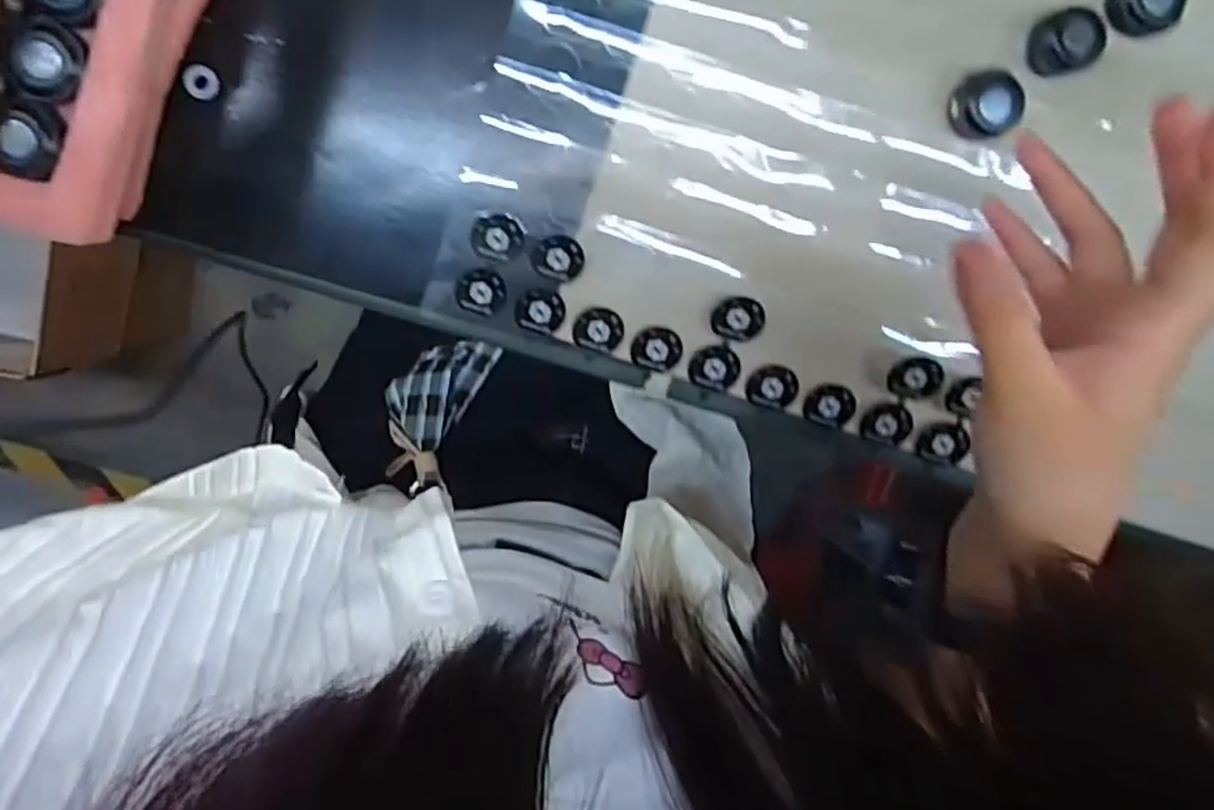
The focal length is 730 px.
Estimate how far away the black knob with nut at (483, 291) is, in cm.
34.1
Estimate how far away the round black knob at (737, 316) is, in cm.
33.7
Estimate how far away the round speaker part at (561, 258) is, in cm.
33.3
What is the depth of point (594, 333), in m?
0.341
